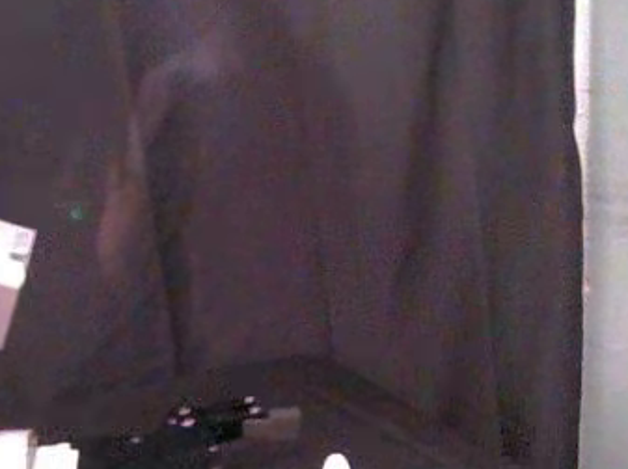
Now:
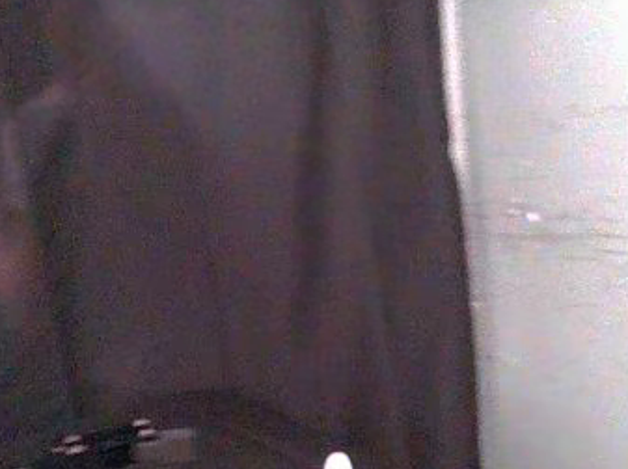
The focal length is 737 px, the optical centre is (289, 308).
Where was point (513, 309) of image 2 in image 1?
[626, 296]
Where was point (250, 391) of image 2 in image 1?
[346, 360]
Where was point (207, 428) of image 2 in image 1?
[308, 398]
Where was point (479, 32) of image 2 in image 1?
[616, 0]
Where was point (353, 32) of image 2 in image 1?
out of view
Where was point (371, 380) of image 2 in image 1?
[470, 357]
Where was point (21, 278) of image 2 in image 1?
[132, 236]
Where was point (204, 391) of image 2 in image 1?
[301, 357]
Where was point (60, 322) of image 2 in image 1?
[167, 281]
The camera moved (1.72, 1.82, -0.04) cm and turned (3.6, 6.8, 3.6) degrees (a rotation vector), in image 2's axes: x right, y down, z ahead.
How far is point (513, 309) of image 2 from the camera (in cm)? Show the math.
Match in image 1: (626, 296)
Lens distortion: small
Corrected for the turn = (626, 296) rotated by (-3.6, -6.8, -3.6) degrees = (525, 324)
Parallax in y = 324 − 309 = 15 px
Pixels from centre = 324 − 308 = 16 px
Depth = (focal length × move down − pixels from centre × move ahead) / parallax = (737 × 1.82 − 16 × (-0.04)) / 15 = (1341.34 − (-0.64)) / 15 = 1341.98 / 15 = 89.5 cm
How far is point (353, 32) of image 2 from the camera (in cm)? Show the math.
Match in image 1: out of view, so can't triangulate
Depth ≈ 84.4 cm
